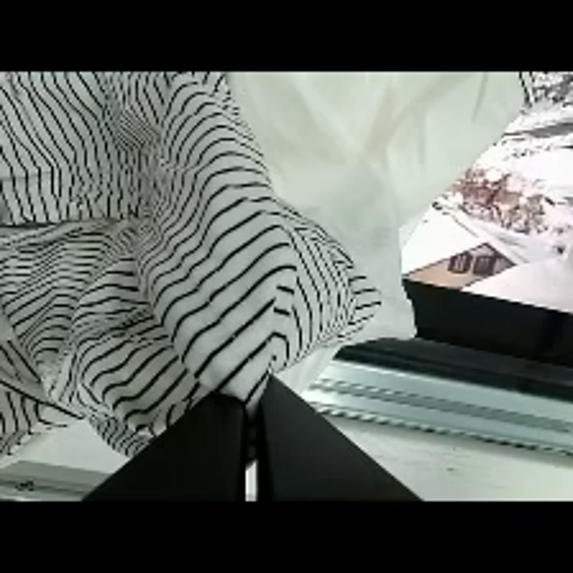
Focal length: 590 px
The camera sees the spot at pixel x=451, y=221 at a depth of 12.9 in.
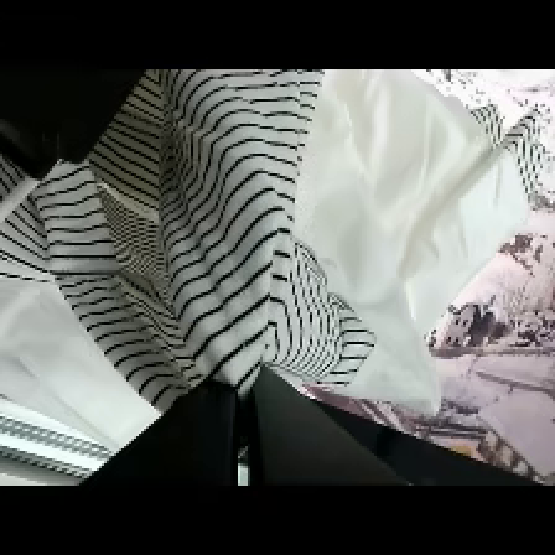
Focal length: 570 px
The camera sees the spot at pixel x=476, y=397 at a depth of 16.0 in.
